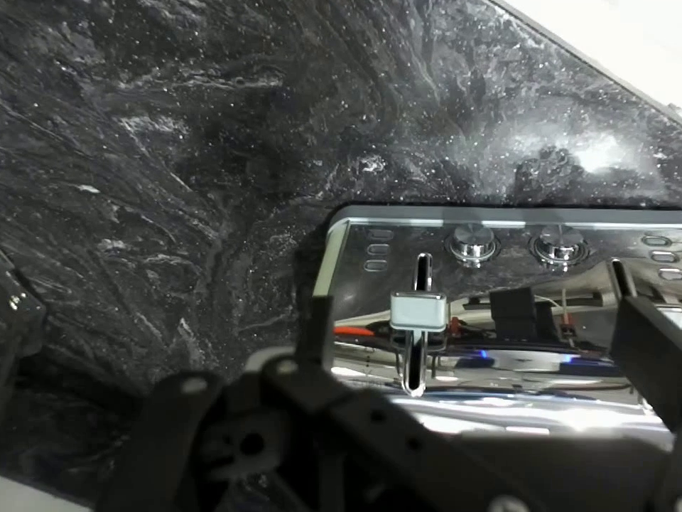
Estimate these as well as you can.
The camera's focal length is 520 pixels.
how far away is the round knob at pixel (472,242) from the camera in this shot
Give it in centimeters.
about 34.9 cm
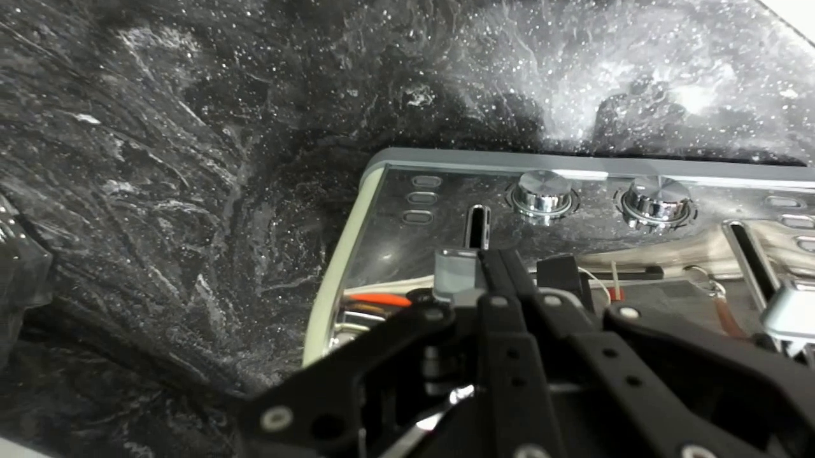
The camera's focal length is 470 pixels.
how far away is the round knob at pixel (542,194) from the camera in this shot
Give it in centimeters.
about 24.4 cm
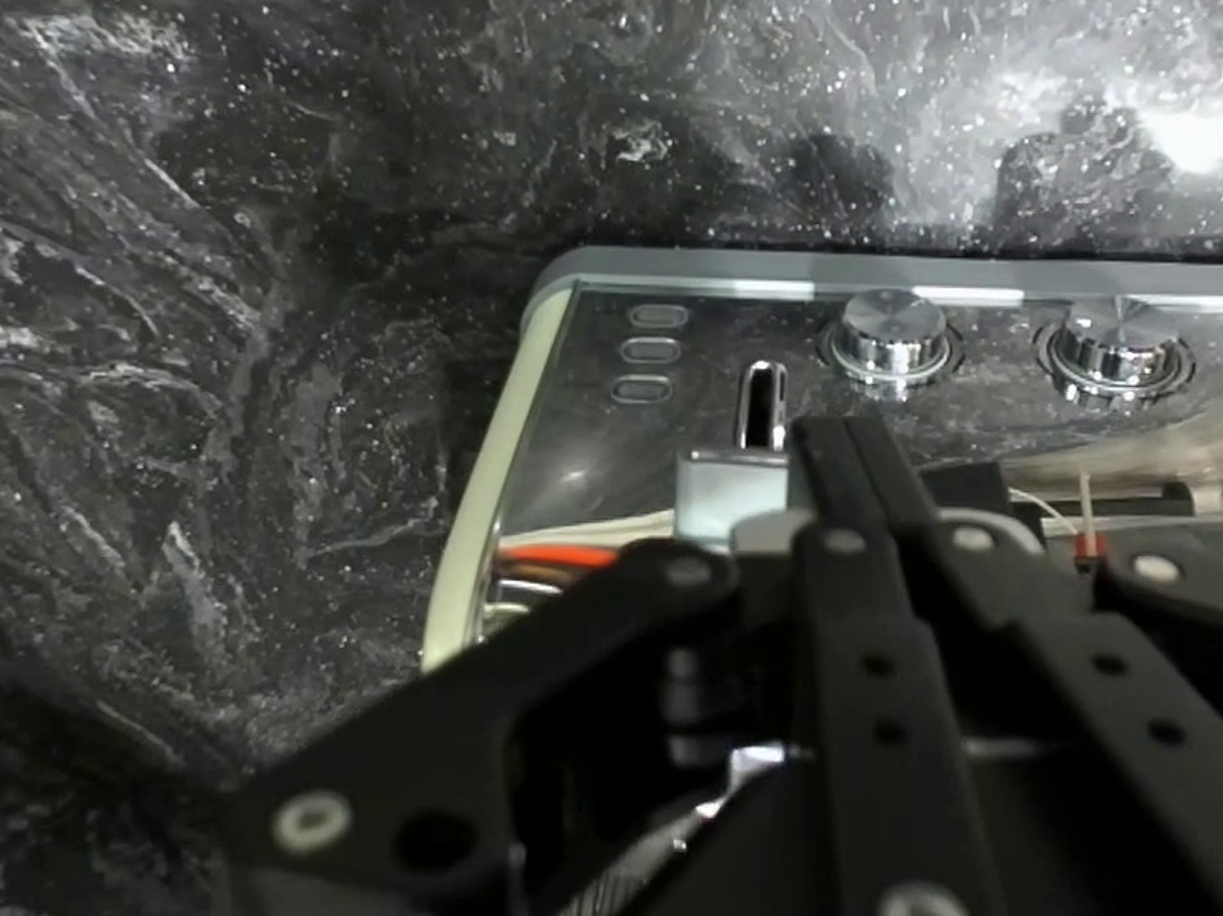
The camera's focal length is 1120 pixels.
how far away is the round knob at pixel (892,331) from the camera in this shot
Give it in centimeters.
about 29.4 cm
